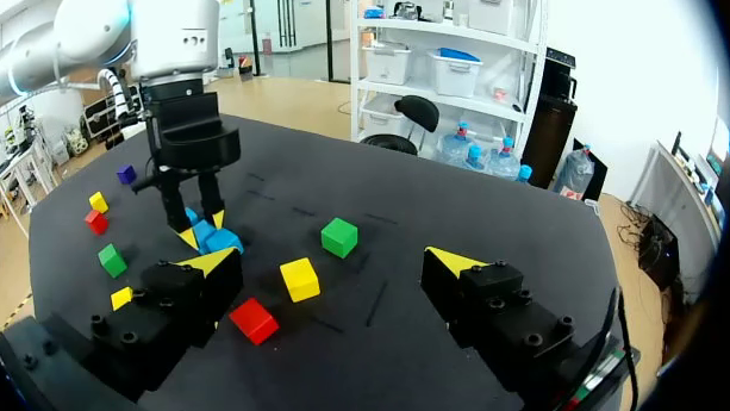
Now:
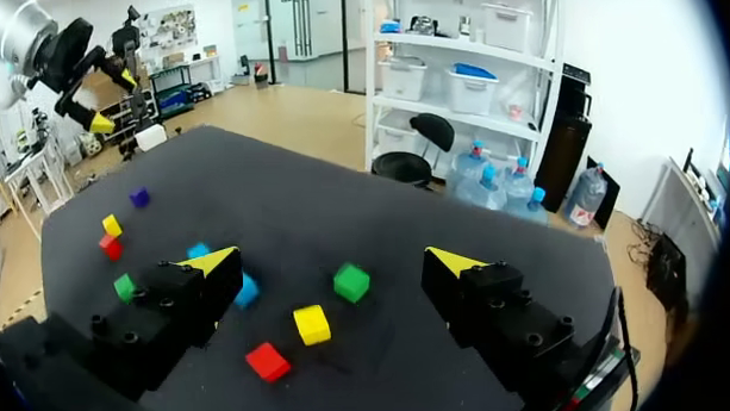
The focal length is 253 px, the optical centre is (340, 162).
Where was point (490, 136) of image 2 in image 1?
[475, 118]
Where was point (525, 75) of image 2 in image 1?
[510, 59]
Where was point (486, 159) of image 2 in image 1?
[471, 139]
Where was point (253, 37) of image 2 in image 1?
[237, 30]
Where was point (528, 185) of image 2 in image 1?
[514, 164]
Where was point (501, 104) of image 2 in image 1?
[486, 87]
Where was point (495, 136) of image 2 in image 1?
[481, 118]
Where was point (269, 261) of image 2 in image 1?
[257, 223]
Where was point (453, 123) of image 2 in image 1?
[438, 105]
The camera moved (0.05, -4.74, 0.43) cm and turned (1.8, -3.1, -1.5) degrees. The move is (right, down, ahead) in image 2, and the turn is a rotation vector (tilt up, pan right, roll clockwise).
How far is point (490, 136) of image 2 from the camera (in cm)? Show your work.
In image 1: (475, 118)
Lens distortion: too large to triangulate
Depth ≈ 146.0 cm
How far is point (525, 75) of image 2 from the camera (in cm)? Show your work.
In image 1: (510, 59)
Lens distortion: too large to triangulate
Depth ≈ 131.2 cm
